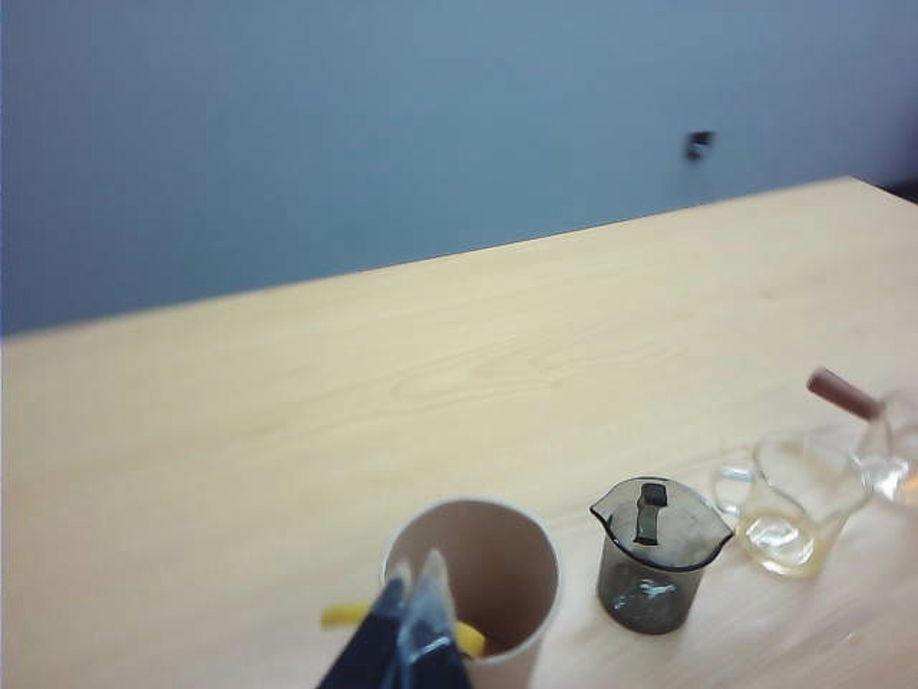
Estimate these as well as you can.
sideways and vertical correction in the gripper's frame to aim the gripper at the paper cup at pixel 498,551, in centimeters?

right: 2.0 cm, down: 15.0 cm

